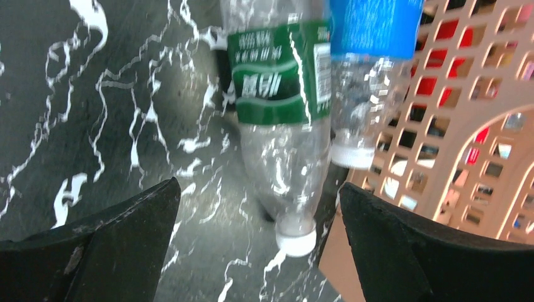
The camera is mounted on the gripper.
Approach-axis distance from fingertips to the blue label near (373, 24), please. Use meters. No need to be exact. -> 0.08 meters
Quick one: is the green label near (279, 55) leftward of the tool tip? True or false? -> false
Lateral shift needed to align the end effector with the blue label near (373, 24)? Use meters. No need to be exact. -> right: 0.07 meters
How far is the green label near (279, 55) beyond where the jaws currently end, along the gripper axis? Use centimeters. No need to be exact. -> 5 centimeters
